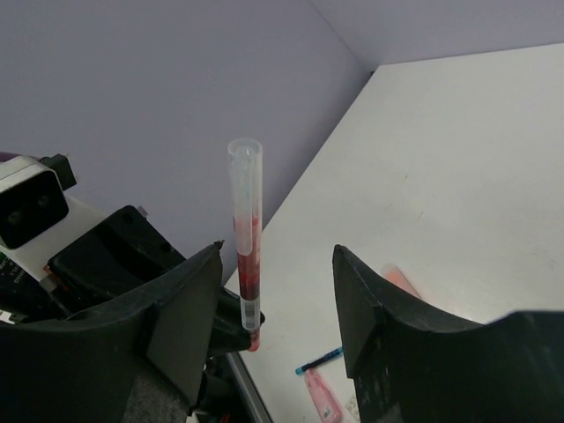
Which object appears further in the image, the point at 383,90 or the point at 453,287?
the point at 383,90

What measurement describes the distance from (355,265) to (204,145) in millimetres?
689

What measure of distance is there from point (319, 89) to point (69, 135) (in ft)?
1.79

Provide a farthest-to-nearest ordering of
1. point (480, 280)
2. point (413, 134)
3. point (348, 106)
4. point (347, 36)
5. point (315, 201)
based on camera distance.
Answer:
point (348, 106) → point (347, 36) → point (315, 201) → point (413, 134) → point (480, 280)

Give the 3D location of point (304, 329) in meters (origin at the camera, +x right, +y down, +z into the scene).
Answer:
(0.024, 0.196, 0.563)

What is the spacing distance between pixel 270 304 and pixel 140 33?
566 mm

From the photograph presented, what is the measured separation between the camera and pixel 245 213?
12.1cm

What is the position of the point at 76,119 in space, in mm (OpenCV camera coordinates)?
(-395, -166, 633)

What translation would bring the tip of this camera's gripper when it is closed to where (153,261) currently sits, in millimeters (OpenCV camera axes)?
(-80, 14, 68)

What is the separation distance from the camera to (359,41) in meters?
0.79

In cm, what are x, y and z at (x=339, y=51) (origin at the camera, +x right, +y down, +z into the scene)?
(12.2, -38.3, 83.8)

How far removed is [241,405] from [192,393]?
21.23 inches

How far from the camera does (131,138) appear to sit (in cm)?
68.5

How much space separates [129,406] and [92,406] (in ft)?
0.04

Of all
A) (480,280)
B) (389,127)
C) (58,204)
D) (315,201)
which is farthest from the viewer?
(315,201)

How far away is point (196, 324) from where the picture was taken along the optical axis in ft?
0.34

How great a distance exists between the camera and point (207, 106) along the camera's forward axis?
734mm

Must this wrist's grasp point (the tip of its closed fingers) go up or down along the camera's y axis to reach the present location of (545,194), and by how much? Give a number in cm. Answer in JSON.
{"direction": "up", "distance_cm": 3.6}

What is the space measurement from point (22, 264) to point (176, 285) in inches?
6.63

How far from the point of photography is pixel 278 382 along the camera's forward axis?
54.2 cm

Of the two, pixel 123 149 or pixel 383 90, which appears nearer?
pixel 123 149

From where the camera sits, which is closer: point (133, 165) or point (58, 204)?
point (58, 204)

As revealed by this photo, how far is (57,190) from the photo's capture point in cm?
21.4

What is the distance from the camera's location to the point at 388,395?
0.07m

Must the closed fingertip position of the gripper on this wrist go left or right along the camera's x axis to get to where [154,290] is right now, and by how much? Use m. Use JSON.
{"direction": "left", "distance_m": 0.030}

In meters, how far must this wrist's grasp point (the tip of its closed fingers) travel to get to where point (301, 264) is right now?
0.51

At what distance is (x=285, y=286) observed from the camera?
0.66 metres
